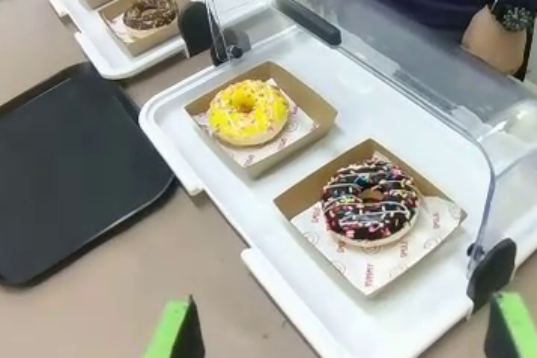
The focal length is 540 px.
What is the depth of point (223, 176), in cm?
59.5
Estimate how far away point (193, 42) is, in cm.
76.2
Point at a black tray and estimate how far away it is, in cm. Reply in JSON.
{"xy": [59, 167], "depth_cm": 64.3}
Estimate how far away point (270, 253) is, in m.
0.519
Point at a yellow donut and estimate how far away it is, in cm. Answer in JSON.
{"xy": [250, 110], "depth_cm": 64.4}
